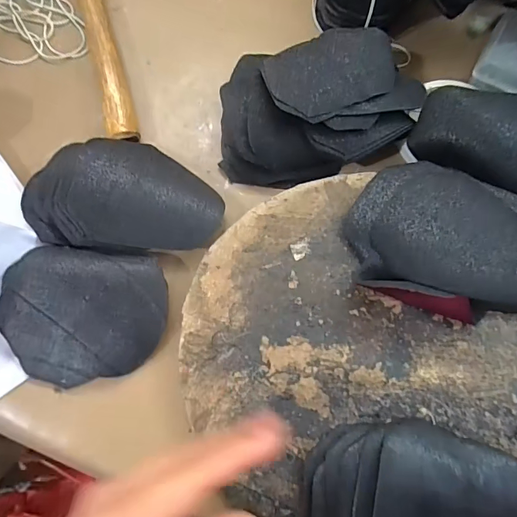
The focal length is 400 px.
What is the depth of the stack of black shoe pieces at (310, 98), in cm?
31.3
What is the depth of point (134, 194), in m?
0.286
